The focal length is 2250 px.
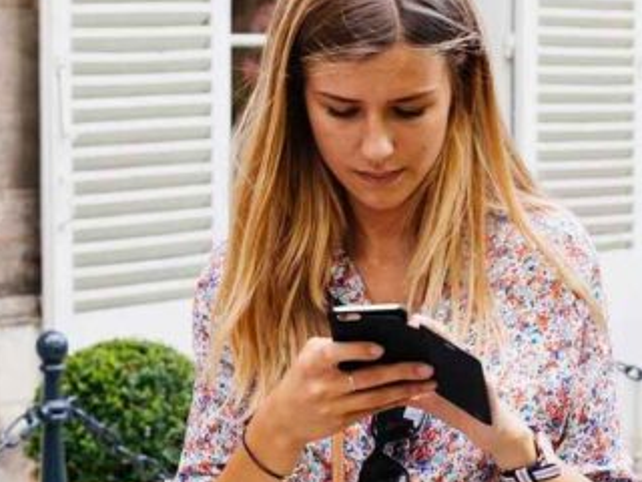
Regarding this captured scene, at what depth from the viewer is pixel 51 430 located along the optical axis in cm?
467

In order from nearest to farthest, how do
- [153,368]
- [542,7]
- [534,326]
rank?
[534,326] < [153,368] < [542,7]

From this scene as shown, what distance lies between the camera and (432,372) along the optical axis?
2174mm

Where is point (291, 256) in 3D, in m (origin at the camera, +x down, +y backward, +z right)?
(0.02, -2.46, -0.03)

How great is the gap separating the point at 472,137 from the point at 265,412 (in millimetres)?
409

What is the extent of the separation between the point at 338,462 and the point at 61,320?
4138 millimetres

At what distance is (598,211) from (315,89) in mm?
6305

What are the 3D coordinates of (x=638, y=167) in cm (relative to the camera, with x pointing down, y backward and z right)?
(-29, -878, 125)

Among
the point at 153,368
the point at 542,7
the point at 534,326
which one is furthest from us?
the point at 542,7

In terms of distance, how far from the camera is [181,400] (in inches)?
228

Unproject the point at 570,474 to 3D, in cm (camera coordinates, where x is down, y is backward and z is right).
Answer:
(24, -232, 26)

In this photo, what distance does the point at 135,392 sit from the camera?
5.72 m

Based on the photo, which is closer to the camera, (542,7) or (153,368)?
(153,368)

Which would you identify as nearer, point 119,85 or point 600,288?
point 600,288

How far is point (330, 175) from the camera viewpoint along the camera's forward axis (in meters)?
2.49

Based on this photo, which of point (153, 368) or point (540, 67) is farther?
point (540, 67)

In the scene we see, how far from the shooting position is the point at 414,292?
2.41 m

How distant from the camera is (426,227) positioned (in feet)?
7.97

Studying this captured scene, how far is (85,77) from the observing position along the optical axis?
6.47 m

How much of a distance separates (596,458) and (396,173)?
38 centimetres

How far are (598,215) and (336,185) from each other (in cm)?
621

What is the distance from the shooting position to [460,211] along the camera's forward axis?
2.42 meters

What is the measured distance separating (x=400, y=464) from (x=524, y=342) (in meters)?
0.19
